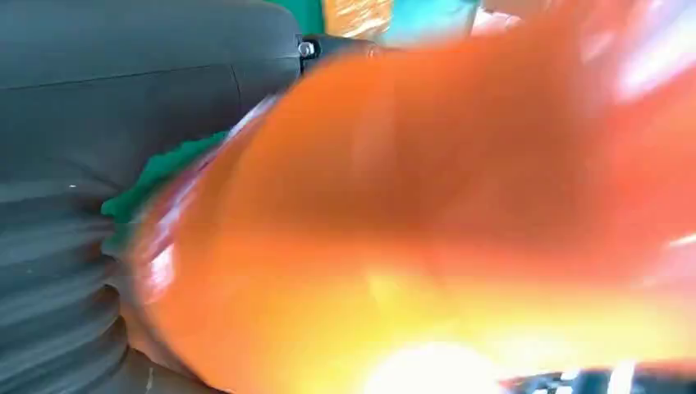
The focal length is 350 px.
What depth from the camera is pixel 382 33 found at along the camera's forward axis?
1.417 feet

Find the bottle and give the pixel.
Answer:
(460, 206)
